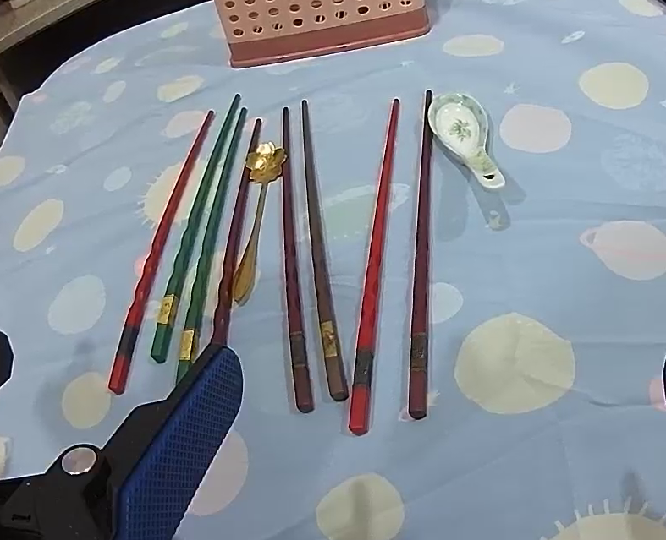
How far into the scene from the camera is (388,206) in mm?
296

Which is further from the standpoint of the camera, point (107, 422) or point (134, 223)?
point (134, 223)

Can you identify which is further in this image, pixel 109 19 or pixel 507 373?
pixel 109 19

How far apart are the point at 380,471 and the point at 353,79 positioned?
0.29 m

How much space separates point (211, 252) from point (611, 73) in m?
0.30

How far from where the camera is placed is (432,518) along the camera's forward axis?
188 millimetres

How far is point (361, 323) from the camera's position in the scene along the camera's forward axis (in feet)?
0.81

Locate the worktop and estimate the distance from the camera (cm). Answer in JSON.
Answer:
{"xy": [663, 175], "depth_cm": 26.0}

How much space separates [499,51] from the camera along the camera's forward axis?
0.37 m

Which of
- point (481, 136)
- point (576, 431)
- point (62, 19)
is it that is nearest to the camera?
point (576, 431)

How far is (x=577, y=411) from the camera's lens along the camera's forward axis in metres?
0.20

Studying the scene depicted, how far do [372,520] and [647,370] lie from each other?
5.27 inches

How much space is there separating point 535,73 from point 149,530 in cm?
37.0

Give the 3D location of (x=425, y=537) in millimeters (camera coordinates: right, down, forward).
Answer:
(30, 105, 185)

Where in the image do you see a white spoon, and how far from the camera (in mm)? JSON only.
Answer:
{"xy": [465, 133], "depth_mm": 317}

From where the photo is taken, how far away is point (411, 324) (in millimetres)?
242

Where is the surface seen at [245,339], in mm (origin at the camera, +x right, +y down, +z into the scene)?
(-45, 35, 265)

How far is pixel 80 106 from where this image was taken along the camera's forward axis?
48.2 centimetres

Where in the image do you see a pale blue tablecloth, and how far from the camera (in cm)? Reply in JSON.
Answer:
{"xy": [621, 226], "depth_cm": 24.8}

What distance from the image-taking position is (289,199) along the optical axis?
318mm
